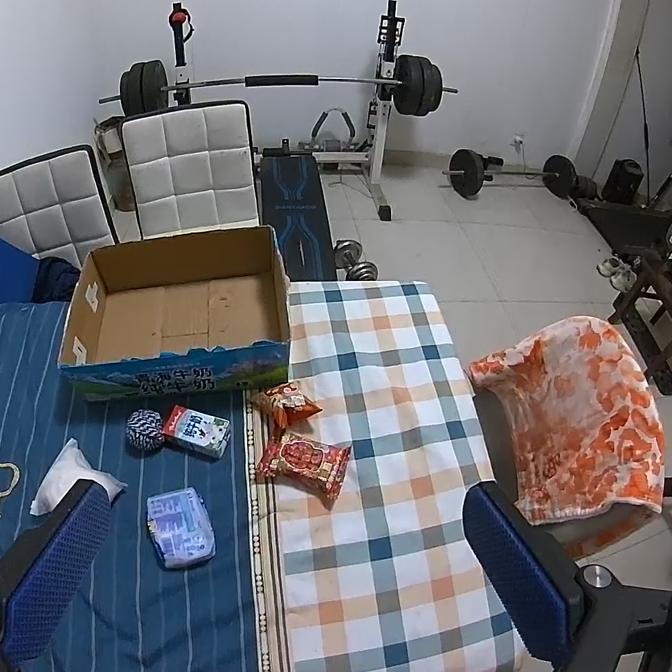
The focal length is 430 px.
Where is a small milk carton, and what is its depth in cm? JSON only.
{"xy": [198, 430], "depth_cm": 65.6}
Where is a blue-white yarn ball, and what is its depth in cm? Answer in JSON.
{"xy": [144, 429], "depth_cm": 63.5}
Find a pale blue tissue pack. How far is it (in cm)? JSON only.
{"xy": [181, 527], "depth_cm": 57.0}
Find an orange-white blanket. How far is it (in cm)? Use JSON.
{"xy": [586, 419], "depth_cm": 65.5}
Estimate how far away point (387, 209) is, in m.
2.212
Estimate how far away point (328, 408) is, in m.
0.701
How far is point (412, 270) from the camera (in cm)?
199.0
